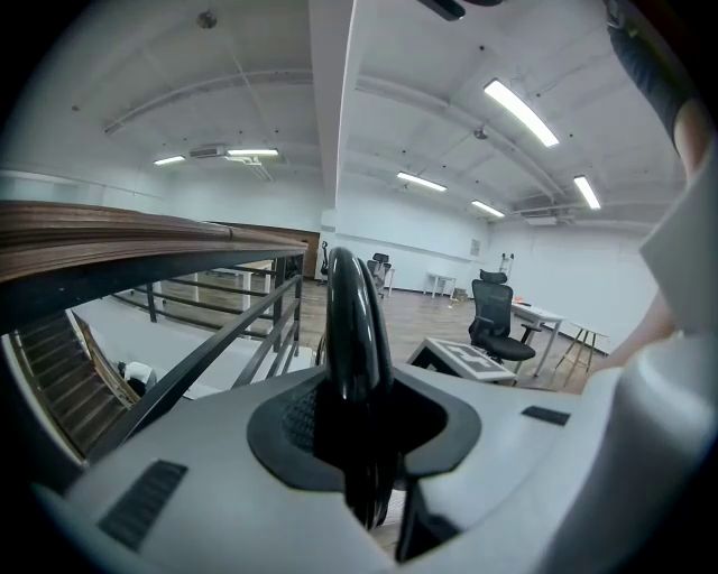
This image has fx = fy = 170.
[INFO] the spot at [408, 240] depth estimate: 5.06 metres.
[INFO] closer one (the spot at [414, 258], the spot at [301, 196]): The spot at [301, 196].
[INFO] the spot at [276, 215] depth: 4.34 metres.
[INFO] estimated depth of the spot at [362, 375]: 0.08 metres.
[INFO] range to the spot at [278, 169]: 4.03 metres.
[INFO] the spot at [281, 202] camera depth: 4.27 metres.
[INFO] distance between the spot at [276, 215] and the spot at [301, 196]: 0.88 metres.
